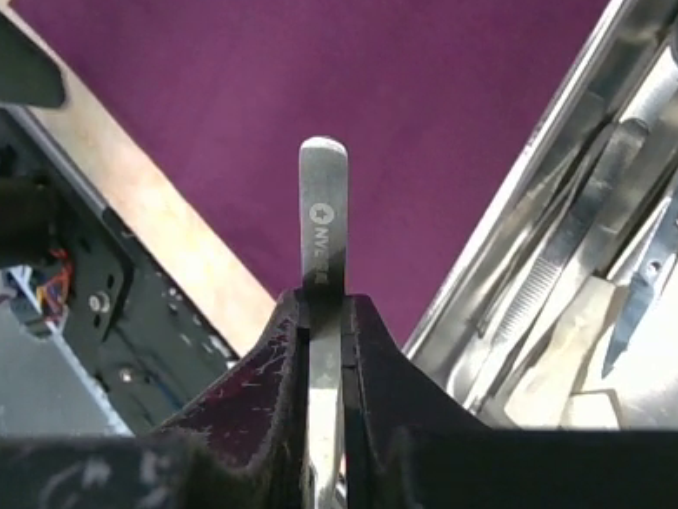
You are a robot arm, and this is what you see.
The 3D distance between the surface at (299, 369) and the surface at (103, 244) comes to 368 mm.
The surface at (18, 218) appears at a camera distance of 450 mm.
The camera sees the surface at (407, 211) at a depth of 293 mm.
Looking through the camera, the surface at (677, 492) is about 33 mm away.
The camera is separated from the surface at (478, 233) by 225 mm.
The range from the camera to the surface at (53, 52) is 459 mm.
Checking the surface at (299, 369) against the surface at (103, 244), the farther from the camera turns out to be the surface at (103, 244).
